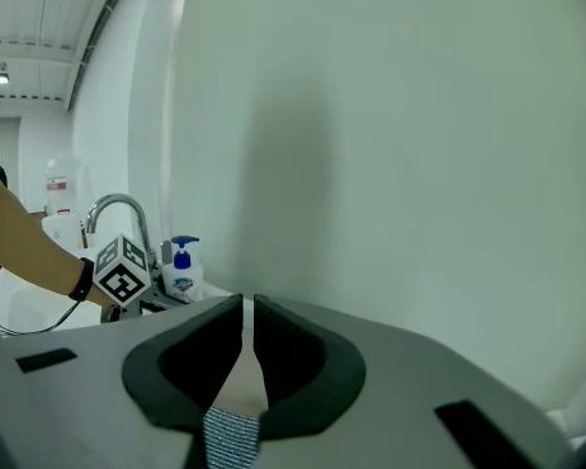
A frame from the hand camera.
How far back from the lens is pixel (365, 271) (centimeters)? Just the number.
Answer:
38.9
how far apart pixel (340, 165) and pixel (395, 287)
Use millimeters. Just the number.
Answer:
259
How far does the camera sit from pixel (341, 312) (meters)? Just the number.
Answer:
0.424
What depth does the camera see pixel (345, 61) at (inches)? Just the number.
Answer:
11.8
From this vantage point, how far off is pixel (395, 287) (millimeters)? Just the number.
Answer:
370
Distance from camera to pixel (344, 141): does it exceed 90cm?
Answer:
nope
